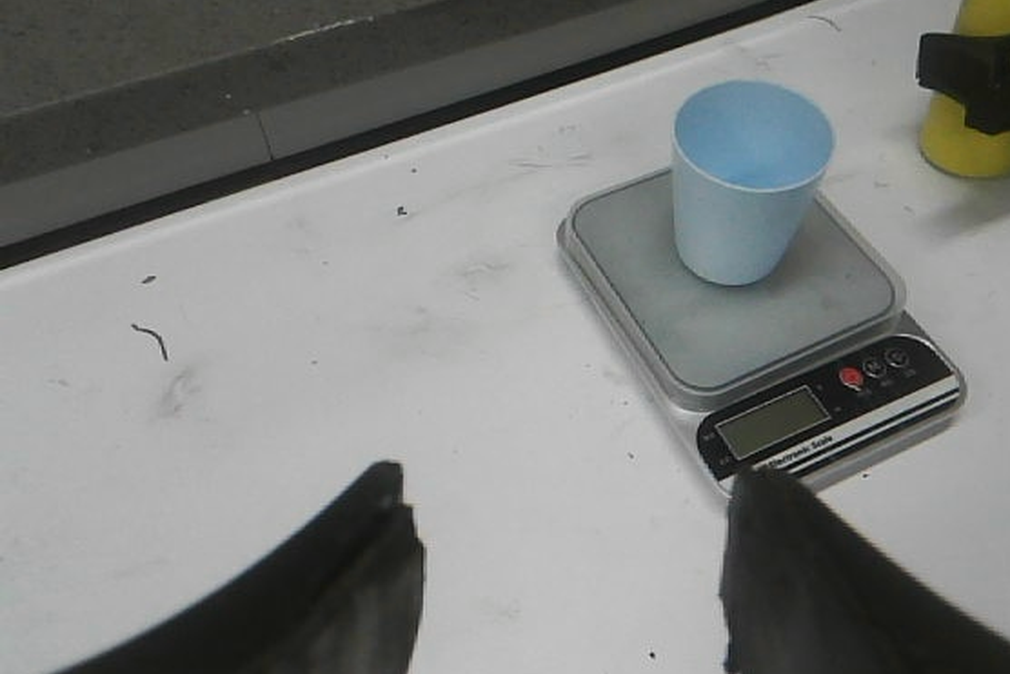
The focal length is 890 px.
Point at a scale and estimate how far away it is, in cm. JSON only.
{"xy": [802, 371], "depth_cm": 44.9}
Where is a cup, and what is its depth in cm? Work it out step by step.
Pixel: (752, 140)
Edges: (752, 82), (752, 282)
Size in pixels = 282 − 82 = 200 px
True size ≈ 9.8 cm
Depth = focal length × true size / size in pixels = 890 × 9.8 / 200 = 43.6 cm
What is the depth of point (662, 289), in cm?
46.1
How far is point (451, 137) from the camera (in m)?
0.585
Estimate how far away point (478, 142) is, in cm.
58.2
